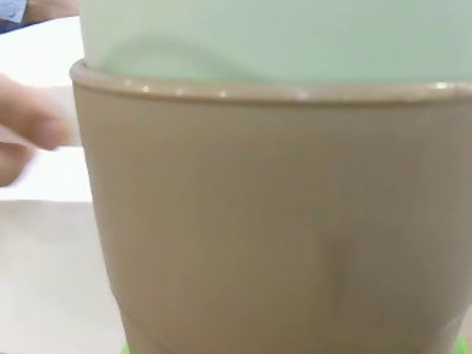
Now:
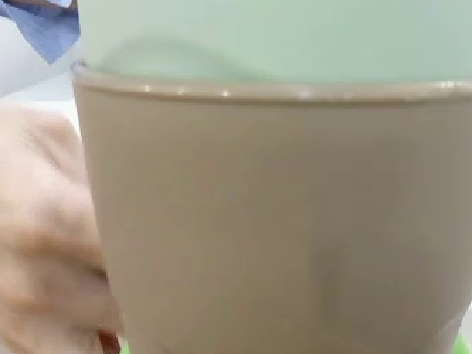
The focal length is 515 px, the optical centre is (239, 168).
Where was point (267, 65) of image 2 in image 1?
moved
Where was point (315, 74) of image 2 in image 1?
moved
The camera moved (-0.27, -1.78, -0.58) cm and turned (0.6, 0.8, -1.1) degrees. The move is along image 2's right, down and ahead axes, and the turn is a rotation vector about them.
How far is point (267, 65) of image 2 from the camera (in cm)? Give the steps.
Match in image 1: it moved, so can't triangulate
Depth ≈ 6.1 cm
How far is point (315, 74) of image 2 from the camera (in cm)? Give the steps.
Match in image 1: it moved, so can't triangulate
Depth ≈ 6.1 cm
